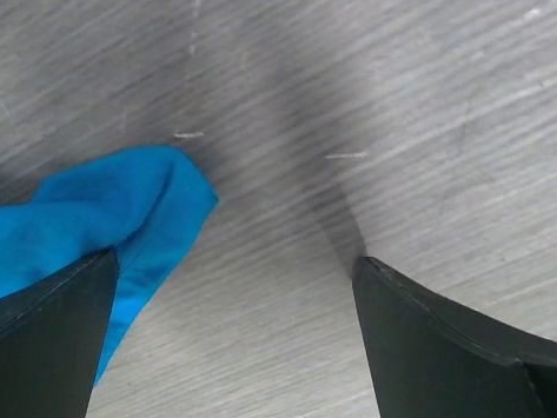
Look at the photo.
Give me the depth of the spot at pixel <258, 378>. 17.0 cm.
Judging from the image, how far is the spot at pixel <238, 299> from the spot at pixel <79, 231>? 5.7 cm.
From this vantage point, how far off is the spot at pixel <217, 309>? 15.8 cm.
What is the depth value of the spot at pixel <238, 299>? 15.7 cm.
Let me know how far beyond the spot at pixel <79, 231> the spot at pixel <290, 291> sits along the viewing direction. 2.3 cm.
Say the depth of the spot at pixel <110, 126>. 13.2 cm.
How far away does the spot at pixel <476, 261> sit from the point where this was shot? 15.5 cm.
